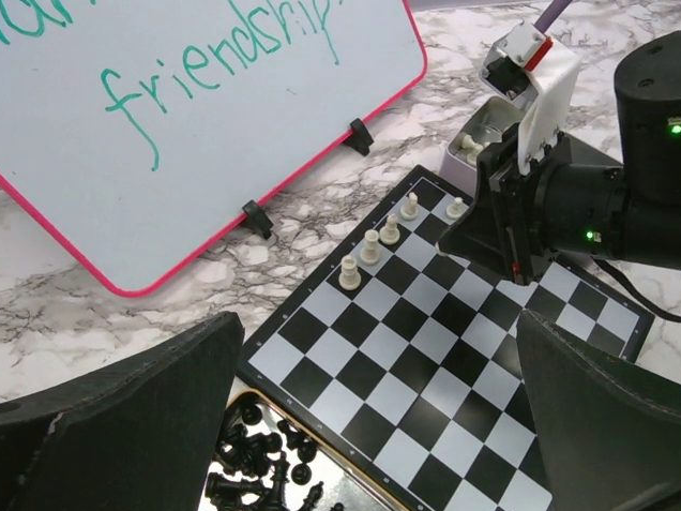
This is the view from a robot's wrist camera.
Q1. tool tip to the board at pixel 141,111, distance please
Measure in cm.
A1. 32.6 cm

